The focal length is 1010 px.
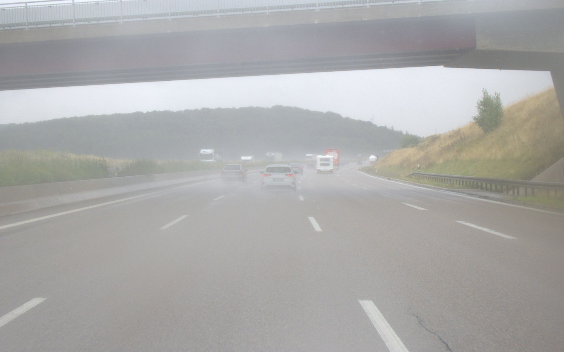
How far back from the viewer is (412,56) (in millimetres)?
48551

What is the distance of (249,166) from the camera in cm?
7042

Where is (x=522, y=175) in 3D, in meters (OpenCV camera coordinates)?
(14.38, 0.18, 59.64)

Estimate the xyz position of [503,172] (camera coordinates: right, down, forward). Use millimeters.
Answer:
(14851, -25, 67033)

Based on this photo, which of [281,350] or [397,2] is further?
[397,2]

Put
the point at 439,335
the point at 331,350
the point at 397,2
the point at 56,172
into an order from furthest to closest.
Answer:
1. the point at 397,2
2. the point at 56,172
3. the point at 439,335
4. the point at 331,350

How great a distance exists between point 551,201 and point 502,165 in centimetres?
3223

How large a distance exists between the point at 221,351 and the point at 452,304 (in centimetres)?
368

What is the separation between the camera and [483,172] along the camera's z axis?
241 ft

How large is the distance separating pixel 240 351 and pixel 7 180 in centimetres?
2108

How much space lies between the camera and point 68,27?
152 ft

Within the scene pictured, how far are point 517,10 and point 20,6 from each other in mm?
22459

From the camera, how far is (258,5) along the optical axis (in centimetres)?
4522

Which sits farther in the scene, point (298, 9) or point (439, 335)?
point (298, 9)

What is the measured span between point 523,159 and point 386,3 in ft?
81.3

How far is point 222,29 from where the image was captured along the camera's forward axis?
45.9 meters

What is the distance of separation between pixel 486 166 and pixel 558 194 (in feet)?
113

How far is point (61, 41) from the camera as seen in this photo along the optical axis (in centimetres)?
4747

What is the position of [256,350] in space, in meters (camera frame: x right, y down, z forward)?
(-0.19, 1.44, 8.18)

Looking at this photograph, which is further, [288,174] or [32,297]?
[288,174]

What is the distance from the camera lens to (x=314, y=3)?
44.9 metres

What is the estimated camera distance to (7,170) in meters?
29.7

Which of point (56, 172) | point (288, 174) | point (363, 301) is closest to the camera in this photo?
point (363, 301)
